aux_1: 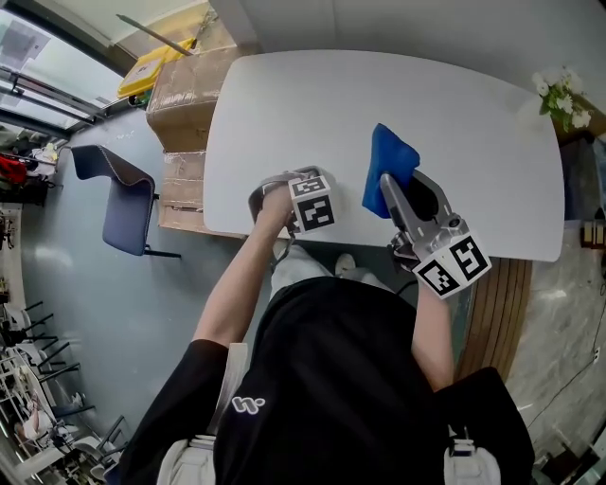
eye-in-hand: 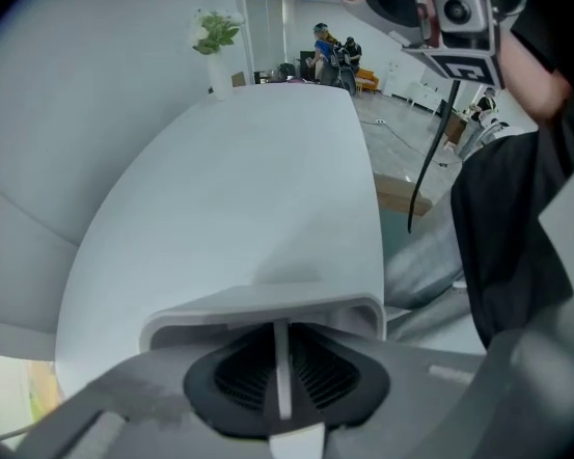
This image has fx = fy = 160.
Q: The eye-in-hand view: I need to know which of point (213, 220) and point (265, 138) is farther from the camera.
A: point (265, 138)
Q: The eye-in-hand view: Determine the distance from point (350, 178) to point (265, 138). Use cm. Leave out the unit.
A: 17.8
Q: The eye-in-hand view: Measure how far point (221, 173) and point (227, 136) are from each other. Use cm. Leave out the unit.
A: 11.7
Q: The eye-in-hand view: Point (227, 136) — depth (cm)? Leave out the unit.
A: 29.8
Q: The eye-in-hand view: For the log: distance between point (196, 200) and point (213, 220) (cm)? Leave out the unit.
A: 5.3
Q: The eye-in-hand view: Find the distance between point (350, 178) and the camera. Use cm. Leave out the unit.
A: 23.9
